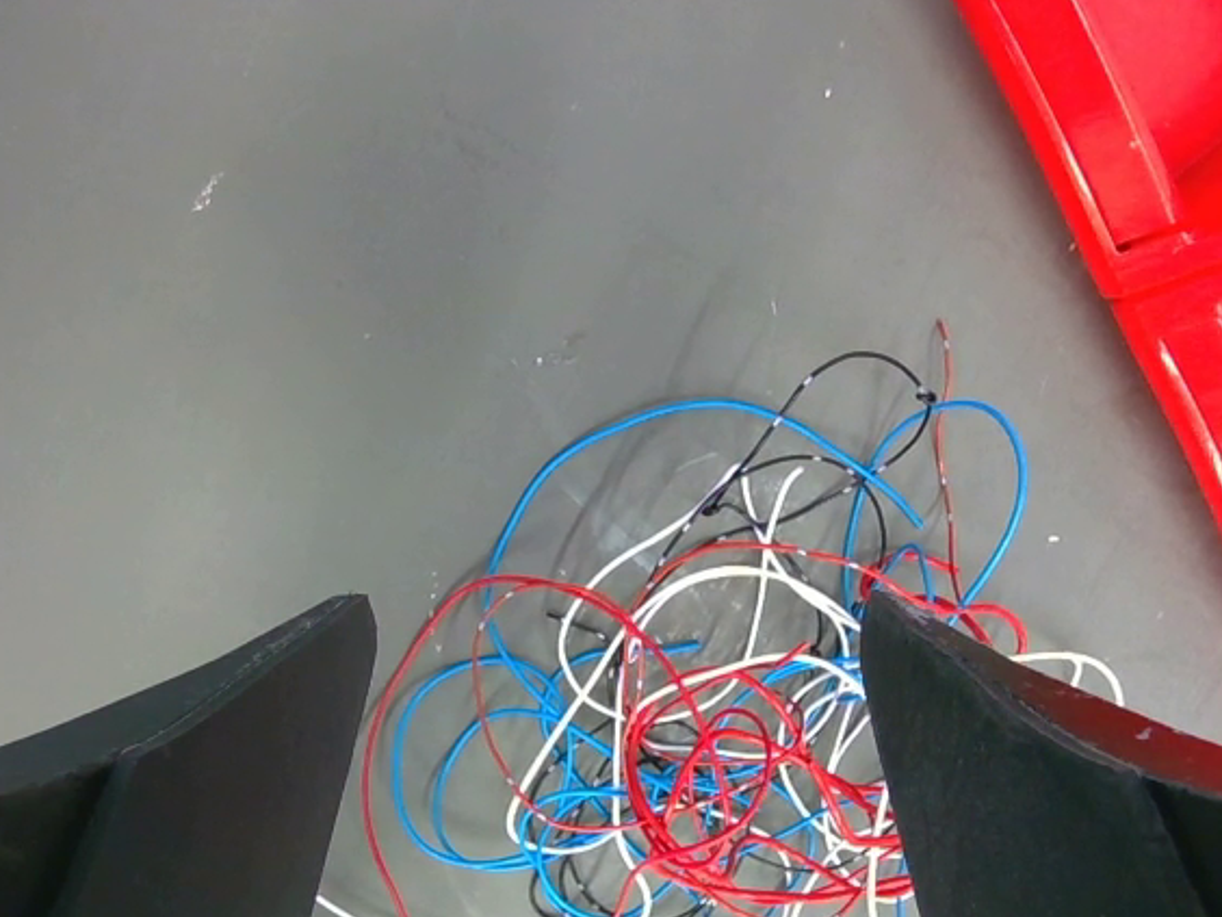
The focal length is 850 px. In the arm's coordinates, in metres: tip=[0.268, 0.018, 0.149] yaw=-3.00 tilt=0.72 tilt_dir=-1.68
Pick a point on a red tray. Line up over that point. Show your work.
Red tray: pixel (1197, 146)
Spot straight below the gripper: (528, 495)
Gap right in the picture ≈ 0.236 m
Gap up in the picture ≈ 0.116 m
Picture right, in the arm's axes = (cos(yaw), sin(yaw)) = (cos(-3.00), sin(-3.00)) = (-0.990, -0.141)
Picture up, in the arm's axes = (-sin(yaw), cos(yaw)) = (0.141, -0.990)
Move = gap right * picture right + gap up * picture up = 0.236 * (-0.990, -0.141) + 0.116 * (0.141, -0.990) = (-0.217, -0.148) m
Target = tip + move = (0.268, 0.018) + (-0.217, -0.148) = (0.051, -0.130) m
Length of the move = sqrt((-0.217)^2 + (-0.148)^2) = 0.263 m
Lined up to begin with (within 0.02 m)? 0.263 >= 0.02, so no
